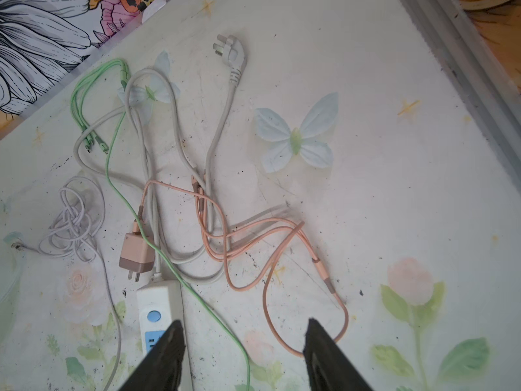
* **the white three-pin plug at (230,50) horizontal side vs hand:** left
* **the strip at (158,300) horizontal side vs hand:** left
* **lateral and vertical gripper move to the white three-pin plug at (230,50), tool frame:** left: 1 cm, then up: 13 cm
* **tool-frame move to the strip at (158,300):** left: 11 cm, then down: 14 cm, then forward: 14 cm
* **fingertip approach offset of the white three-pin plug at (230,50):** 28 cm
